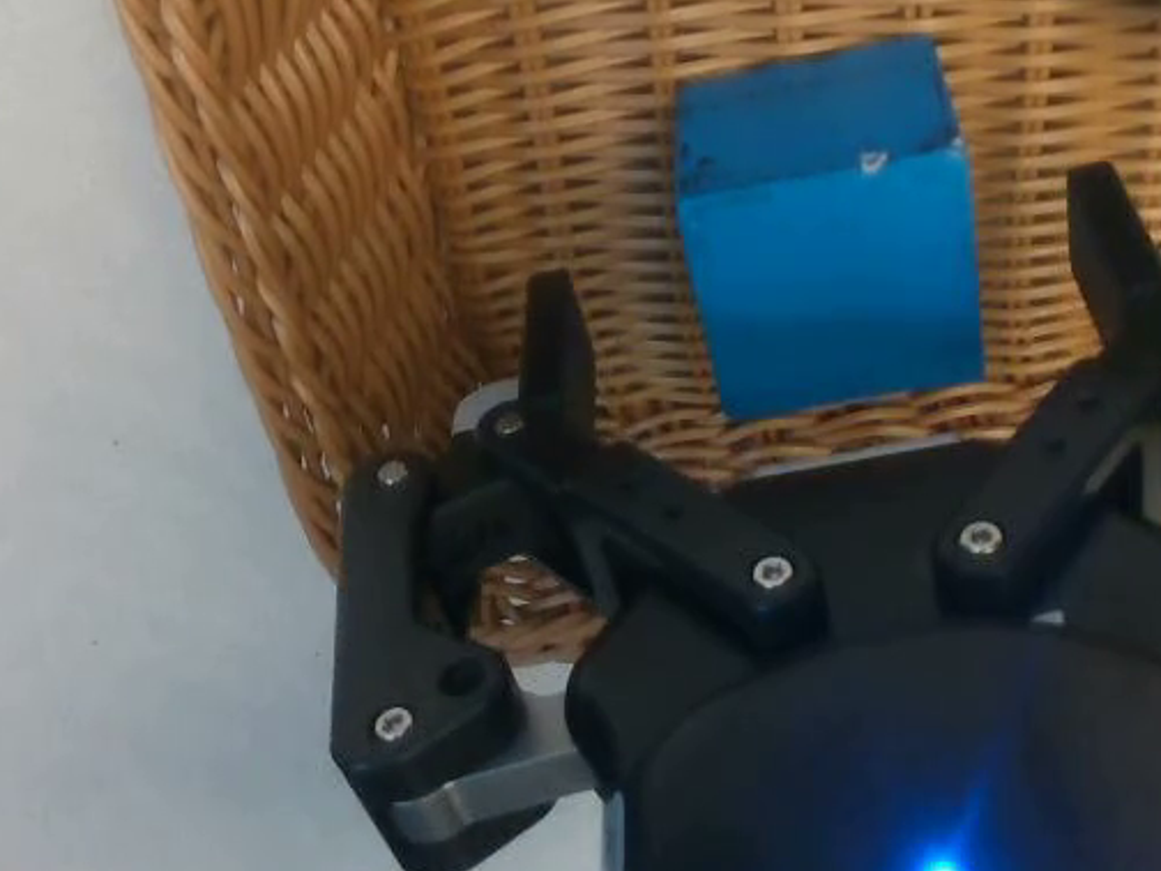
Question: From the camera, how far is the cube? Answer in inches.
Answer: ~8.9 in

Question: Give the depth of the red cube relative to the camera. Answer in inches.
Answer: Not in frame

